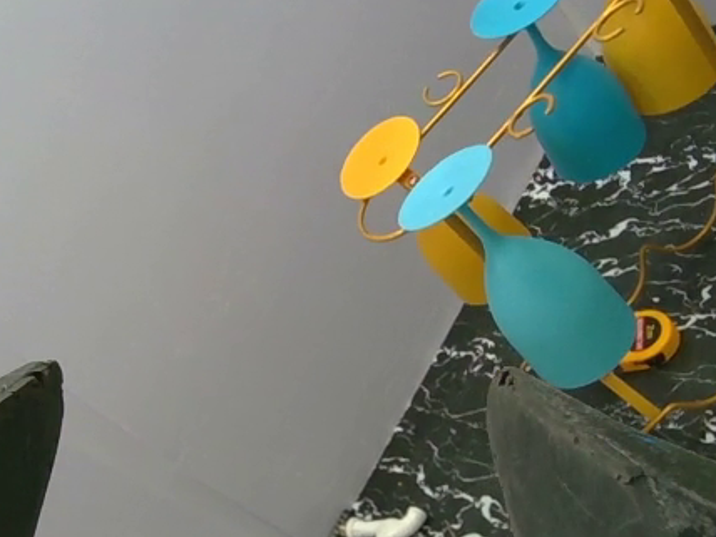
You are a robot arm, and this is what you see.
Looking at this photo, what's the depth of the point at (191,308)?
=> 74.6 cm
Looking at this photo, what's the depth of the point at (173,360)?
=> 73.5 cm
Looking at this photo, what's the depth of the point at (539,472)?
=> 12.4 cm
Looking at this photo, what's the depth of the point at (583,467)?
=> 10.6 cm
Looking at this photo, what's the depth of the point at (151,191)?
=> 72.0 cm
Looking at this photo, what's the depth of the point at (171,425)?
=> 73.3 cm
